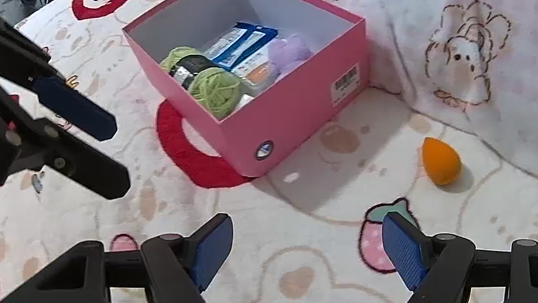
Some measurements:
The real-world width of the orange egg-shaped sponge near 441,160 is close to 4 cm.
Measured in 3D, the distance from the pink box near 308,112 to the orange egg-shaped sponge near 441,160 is 15 cm.
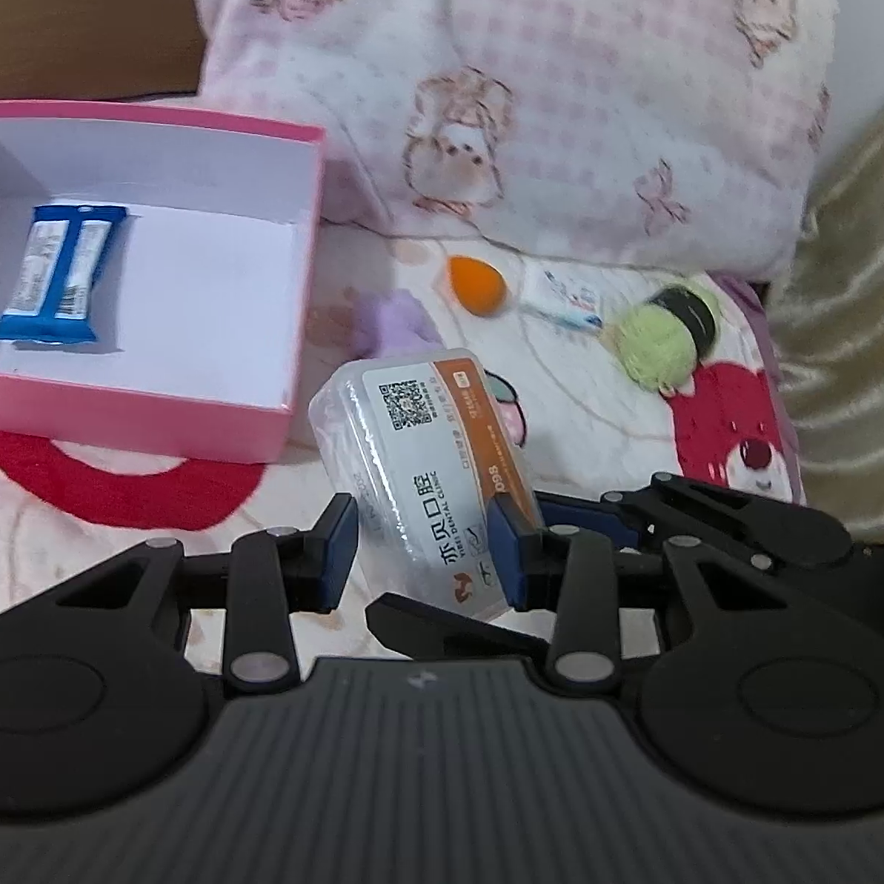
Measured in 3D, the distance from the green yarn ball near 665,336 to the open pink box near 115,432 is 46 cm.
